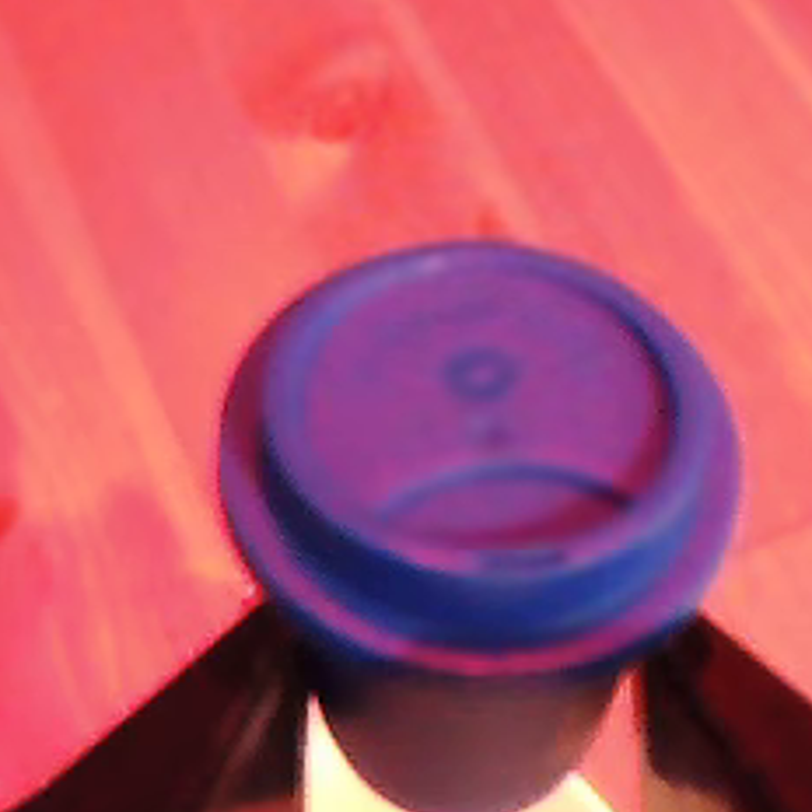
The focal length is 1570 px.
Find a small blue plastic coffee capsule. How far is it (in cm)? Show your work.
Pixel: (477, 460)
Edge pixels: (288, 613), (722, 392)
Span in the image = sqrt((722 - 288)**2 + (613 - 392)**2) = 487 px
Actual span ~ 3.3 cm
Distance = focal length * actual span / span in the image = 1570 * 3.3 / 487 = 10.6 cm
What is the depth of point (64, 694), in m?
0.299
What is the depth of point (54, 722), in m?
0.295
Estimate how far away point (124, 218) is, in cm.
36.4
